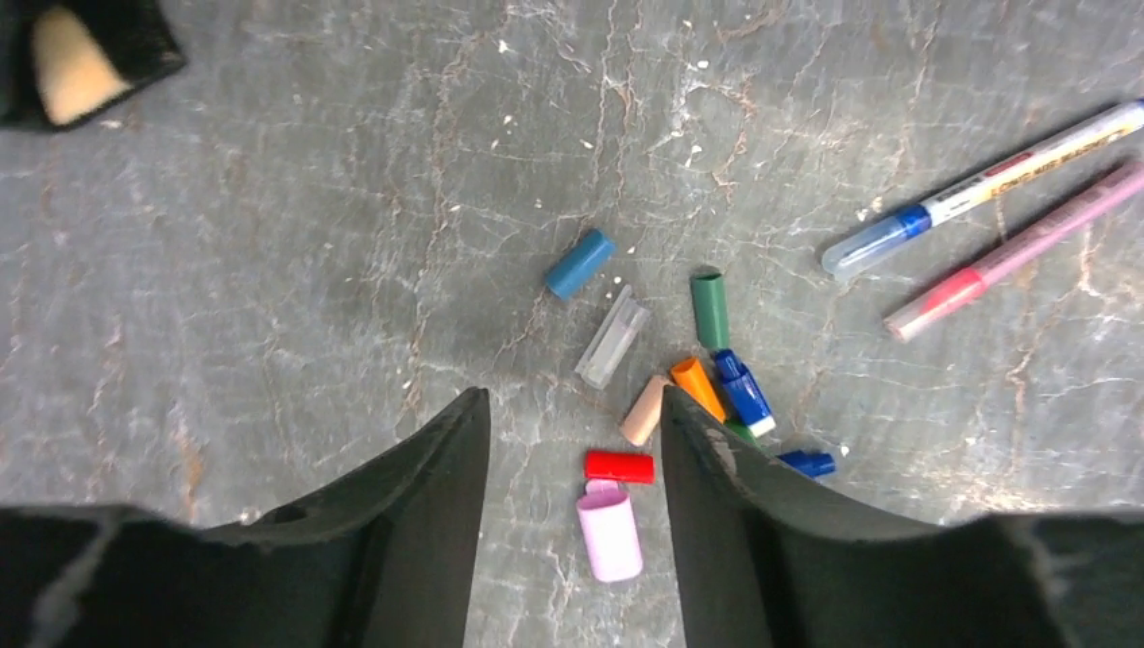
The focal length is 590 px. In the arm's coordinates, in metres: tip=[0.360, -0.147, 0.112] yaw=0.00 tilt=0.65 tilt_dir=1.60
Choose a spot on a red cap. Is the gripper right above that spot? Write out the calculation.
Red cap: pixel (625, 466)
Spot straight below the gripper: (580, 314)
Offset right in the picture ~ 0.020 m
Offset up in the picture ~ -0.068 m
Picture right, in the arm's axes = (cos(yaw), sin(yaw)) = (cos(0.00), sin(0.00)) = (1.000, 0.000)
Picture up, in the arm's axes = (-sin(yaw), cos(yaw)) = (0.000, 1.000)
Move = offset right * picture right + offset up * picture up = 0.020 * (1.000, 0.000) + (-0.068) * (0.000, 1.000) = (0.020, -0.068) m
Target = tip + move = (0.360, -0.147) + (0.020, -0.068) = (0.380, -0.215) m
Length of the move = sqrt(0.020**2 + (-0.068)**2) = 0.071 m
Lined up (within 0.02 m)? 0.071 >= 0.02, so no
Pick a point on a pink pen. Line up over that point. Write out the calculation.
Pink pen: pixel (1078, 219)
Spot straight below the gripper: (580, 314)
Offset right in the picture ~ 0.200 m
Offset up in the picture ~ 0.040 m
Picture right, in the arm's axes = (cos(yaw), sin(yaw)) = (cos(0.00), sin(0.00)) = (1.000, 0.000)
Picture up, in the arm's axes = (-sin(yaw), cos(yaw)) = (0.000, 1.000)
Move = offset right * picture right + offset up * picture up = 0.200 * (1.000, 0.000) + 0.040 * (0.000, 1.000) = (0.200, 0.040) m
Target = tip + move = (0.360, -0.147) + (0.200, 0.040) = (0.560, -0.107) m
Length of the move = sqrt(0.200**2 + 0.040**2) = 0.204 m
Already lined up (within 0.02 m)? 0.204 >= 0.02, so no
